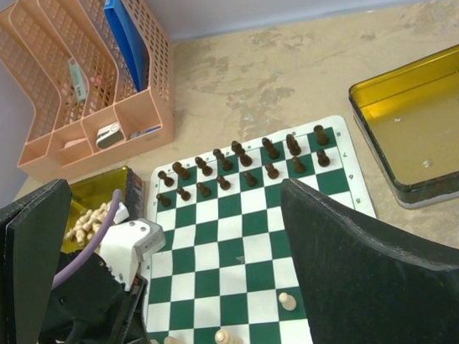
how much do we shift the wrist sideways to center the fingers on the board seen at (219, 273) 57 millimetres right
If we only count the gripper's forward direction, how far is the board from the fingertips? roughly 93 millimetres
